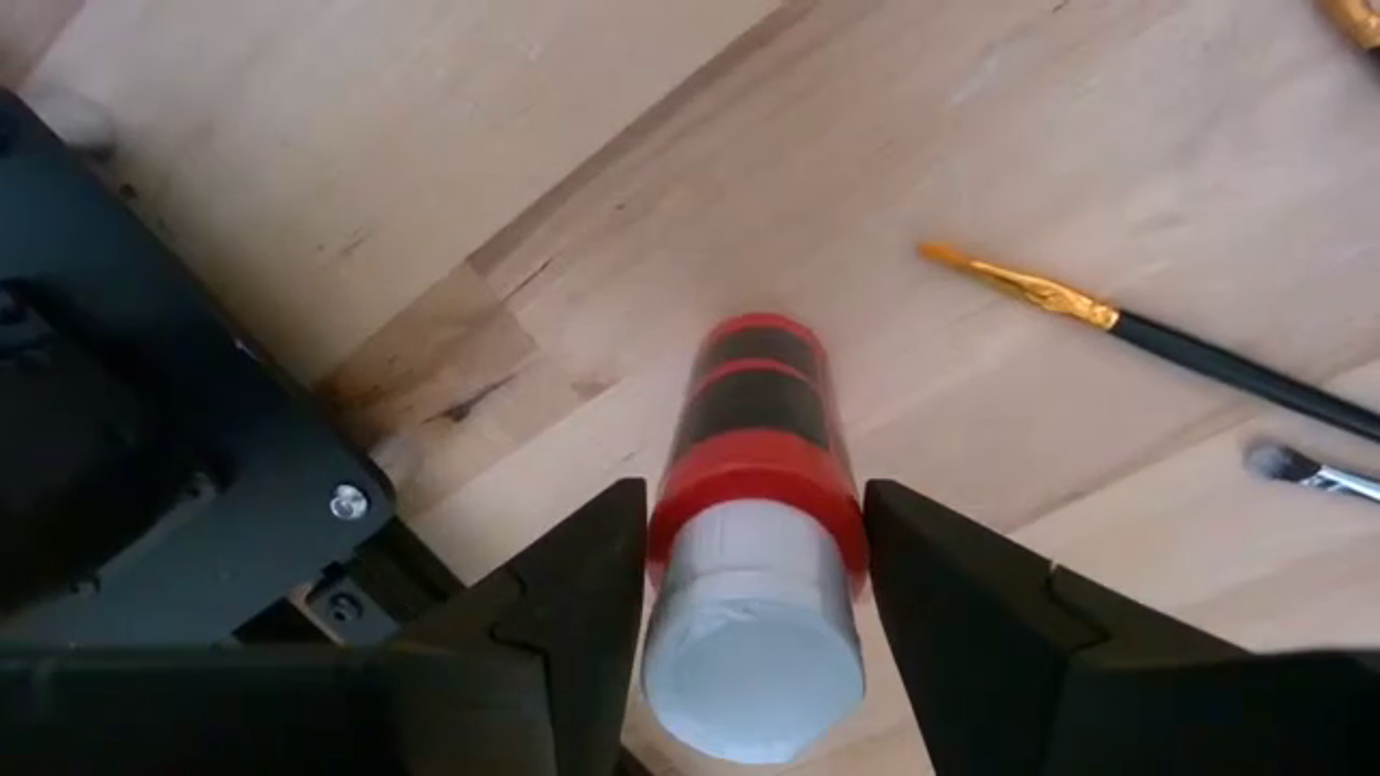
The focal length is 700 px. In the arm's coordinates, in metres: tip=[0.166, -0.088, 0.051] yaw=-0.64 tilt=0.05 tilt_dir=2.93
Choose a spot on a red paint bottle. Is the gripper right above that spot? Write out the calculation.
Red paint bottle: pixel (753, 486)
Spot straight below the gripper: (760, 515)
Offset right in the image: about -0.002 m
Offset up in the image: about 0.012 m
Image right, in the arm's axes = (cos(yaw), sin(yaw)) = (cos(-0.64), sin(-0.64)) = (0.802, -0.597)
Image up, in the arm's axes = (-sin(yaw), cos(yaw)) = (0.597, 0.802)
Move = offset right * image right + offset up * image up = -0.002 * (0.802, -0.597) + 0.012 * (0.597, 0.802) = (0.006, 0.011) m
Goal = tip + move = (0.166, -0.088) + (0.006, 0.011) = (0.172, -0.077) m
Distance to move = sqrt(0.006^2 + 0.011^2) = 0.013 m
Lined up (within 0.02 m)? 0.013 < 0.02, so yes
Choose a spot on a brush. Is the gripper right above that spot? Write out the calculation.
Brush: pixel (1143, 324)
Spot straight below the gripper: (760, 515)
Offset right in the image: about 0.087 m
Offset up in the image: about 0.016 m
Image right, in the arm's axes = (cos(yaw), sin(yaw)) = (cos(-0.64), sin(-0.64)) = (0.802, -0.597)
Image up, in the arm's axes = (-sin(yaw), cos(yaw)) = (0.597, 0.802)
Move = offset right * image right + offset up * image up = 0.087 * (0.802, -0.597) + 0.016 * (0.597, 0.802) = (0.079, -0.039) m
Goal = tip + move = (0.166, -0.088) + (0.079, -0.039) = (0.245, -0.127) m
Distance to move = sqrt(0.079^2 + (-0.039)^2) = 0.088 m
Lined up (within 0.02 m)? 0.088 >= 0.02, so no
